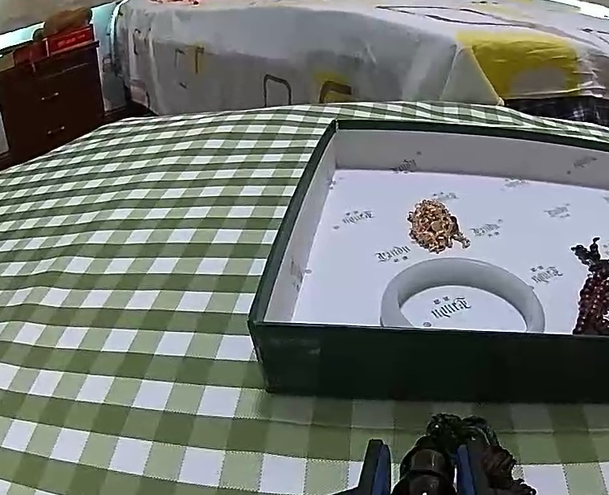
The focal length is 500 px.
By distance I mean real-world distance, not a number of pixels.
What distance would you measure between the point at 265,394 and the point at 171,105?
55.50 inches

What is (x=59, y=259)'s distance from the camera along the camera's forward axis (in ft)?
0.919

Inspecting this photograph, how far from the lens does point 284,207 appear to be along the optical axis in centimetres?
30.4

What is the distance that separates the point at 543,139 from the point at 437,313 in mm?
180

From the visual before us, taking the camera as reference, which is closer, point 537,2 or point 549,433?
point 549,433

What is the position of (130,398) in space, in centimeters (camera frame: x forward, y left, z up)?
(18.3, 7.2, -5.6)

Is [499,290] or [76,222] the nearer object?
[499,290]

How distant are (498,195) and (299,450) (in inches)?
8.58

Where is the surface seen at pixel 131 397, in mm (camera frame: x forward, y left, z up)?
(183, 71, -55)

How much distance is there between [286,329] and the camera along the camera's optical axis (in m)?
0.158

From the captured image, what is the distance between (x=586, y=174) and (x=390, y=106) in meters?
0.224

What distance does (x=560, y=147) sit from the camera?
1.010 feet

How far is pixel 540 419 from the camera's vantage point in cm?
15.5

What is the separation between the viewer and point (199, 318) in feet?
0.725

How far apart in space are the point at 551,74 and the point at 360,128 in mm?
398

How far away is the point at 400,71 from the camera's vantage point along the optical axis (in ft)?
1.941

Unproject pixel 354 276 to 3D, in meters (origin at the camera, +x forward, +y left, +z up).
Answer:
(0.234, -0.024, -0.014)

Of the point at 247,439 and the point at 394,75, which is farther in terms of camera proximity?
the point at 394,75

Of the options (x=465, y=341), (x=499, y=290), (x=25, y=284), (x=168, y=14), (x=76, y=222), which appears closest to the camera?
(x=465, y=341)

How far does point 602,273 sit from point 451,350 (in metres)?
0.114

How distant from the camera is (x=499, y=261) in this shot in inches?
9.39

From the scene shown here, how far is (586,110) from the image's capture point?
0.622 m

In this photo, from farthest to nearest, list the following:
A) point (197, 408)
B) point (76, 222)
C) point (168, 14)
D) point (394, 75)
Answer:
1. point (168, 14)
2. point (394, 75)
3. point (76, 222)
4. point (197, 408)
